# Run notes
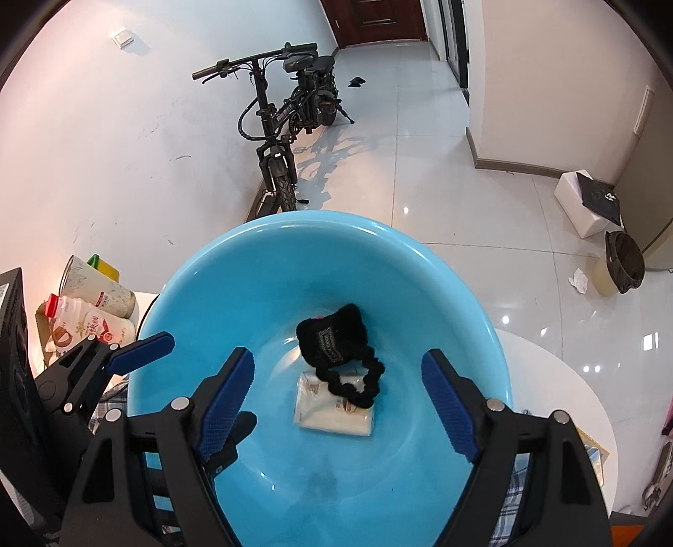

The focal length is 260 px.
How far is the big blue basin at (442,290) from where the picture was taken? ~14.0 cm
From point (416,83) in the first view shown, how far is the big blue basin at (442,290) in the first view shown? ~230.5 cm
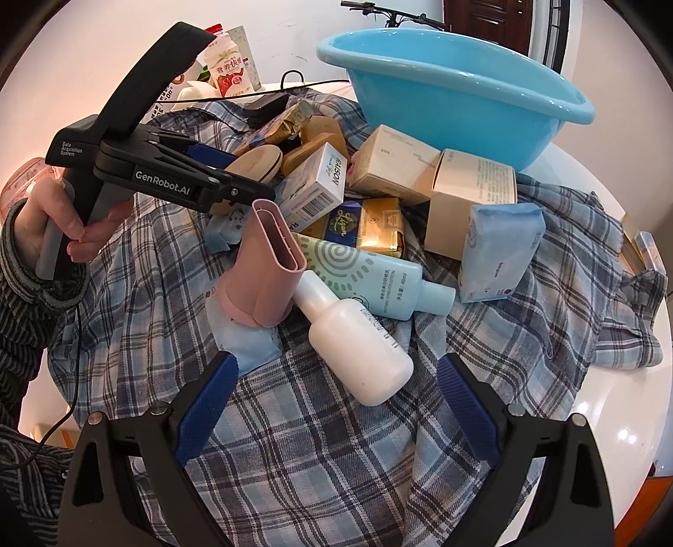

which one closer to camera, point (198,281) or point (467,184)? Point (467,184)
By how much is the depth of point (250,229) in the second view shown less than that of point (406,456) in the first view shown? 4.3 cm
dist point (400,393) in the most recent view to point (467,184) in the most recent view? ~13.8 cm
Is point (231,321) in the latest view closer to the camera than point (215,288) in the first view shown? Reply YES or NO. YES
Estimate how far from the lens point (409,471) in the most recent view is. ~12.8 cm
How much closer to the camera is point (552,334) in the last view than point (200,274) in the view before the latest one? 6.7 cm
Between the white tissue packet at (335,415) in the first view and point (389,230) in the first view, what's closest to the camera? Point (389,230) in the first view
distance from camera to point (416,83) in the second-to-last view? ~161.0 cm
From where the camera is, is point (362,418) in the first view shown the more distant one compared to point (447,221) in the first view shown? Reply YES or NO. NO
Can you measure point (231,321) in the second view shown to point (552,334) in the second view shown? ~23.7 cm
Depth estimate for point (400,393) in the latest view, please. ~15.1 cm
